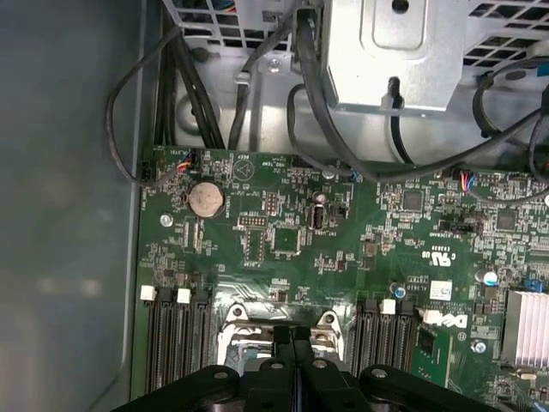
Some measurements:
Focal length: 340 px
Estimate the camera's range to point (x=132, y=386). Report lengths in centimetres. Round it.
about 21 centimetres
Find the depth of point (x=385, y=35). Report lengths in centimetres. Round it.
about 12 centimetres
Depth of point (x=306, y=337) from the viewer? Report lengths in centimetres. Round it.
about 14 centimetres
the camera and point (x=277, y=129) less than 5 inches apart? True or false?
false
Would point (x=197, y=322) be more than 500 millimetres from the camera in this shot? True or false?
false
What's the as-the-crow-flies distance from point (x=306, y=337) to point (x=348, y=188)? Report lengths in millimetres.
about 97 millimetres
